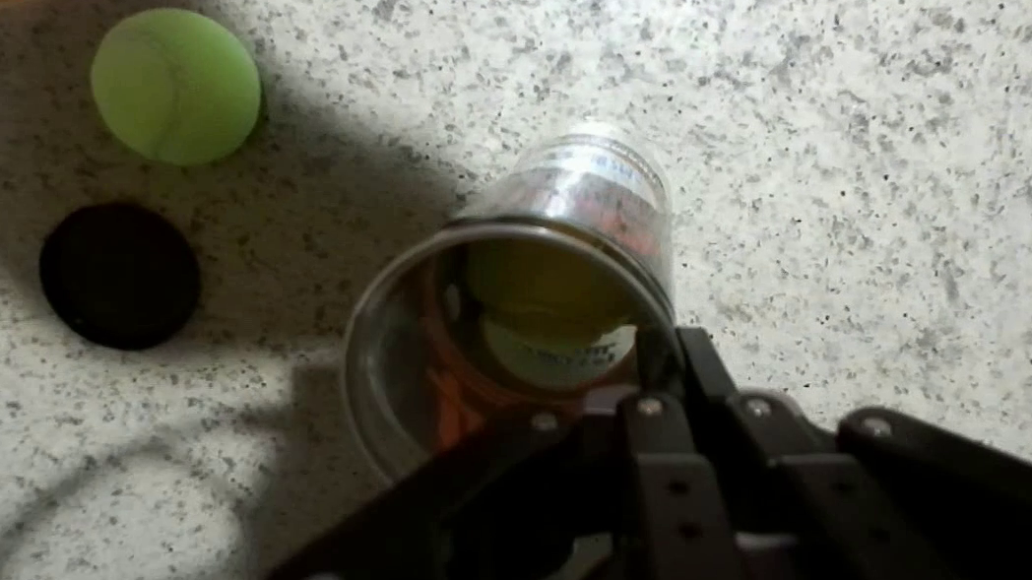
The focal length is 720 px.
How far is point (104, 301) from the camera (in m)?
0.374
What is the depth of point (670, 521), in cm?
9.1
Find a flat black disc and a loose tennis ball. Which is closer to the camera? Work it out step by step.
Flat black disc: at (119, 276), depth ≈ 37.1 cm
Loose tennis ball: at (177, 87), depth ≈ 29.6 cm
Comparison: 29.6 < 37.1
Closer: loose tennis ball
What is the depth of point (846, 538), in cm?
8.8
